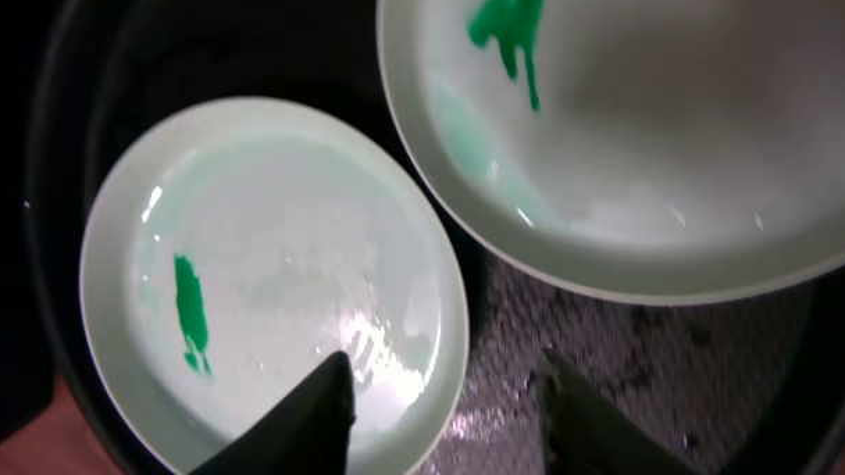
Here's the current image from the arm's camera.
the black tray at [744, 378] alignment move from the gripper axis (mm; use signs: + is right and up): [116, -52]
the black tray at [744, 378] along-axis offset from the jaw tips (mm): 58
